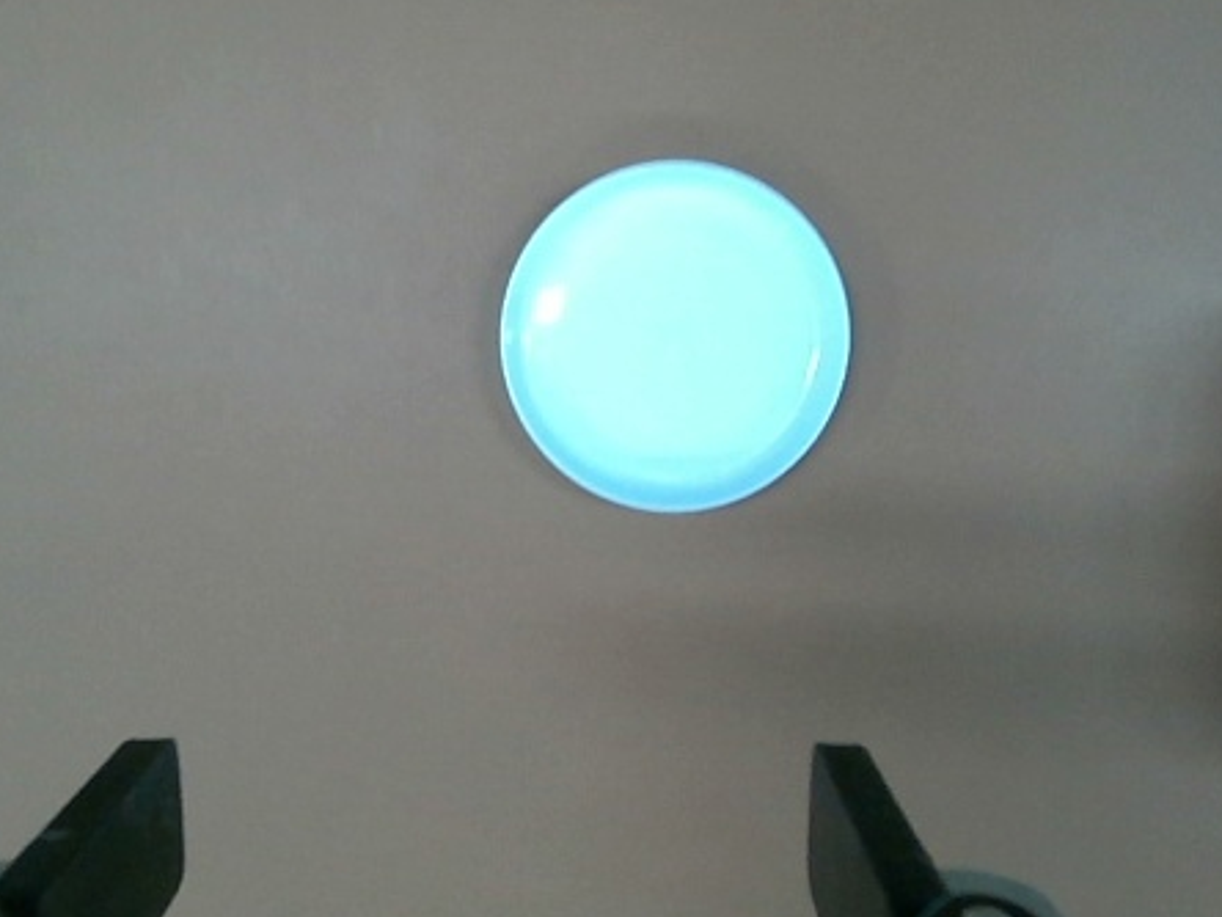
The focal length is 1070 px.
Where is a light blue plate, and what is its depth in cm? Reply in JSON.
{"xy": [678, 326], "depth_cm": 57.9}
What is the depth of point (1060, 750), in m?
0.58
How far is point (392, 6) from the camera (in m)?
0.59
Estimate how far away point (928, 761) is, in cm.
58.6
